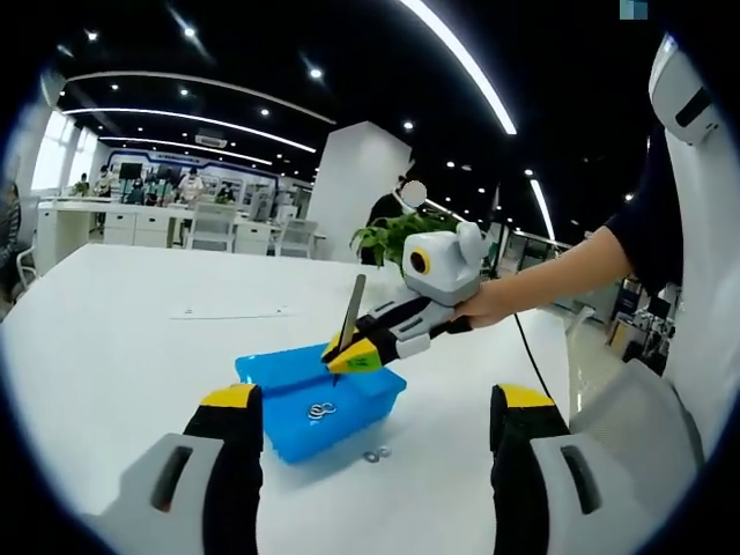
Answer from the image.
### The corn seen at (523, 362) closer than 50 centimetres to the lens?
not visible

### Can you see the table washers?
yep

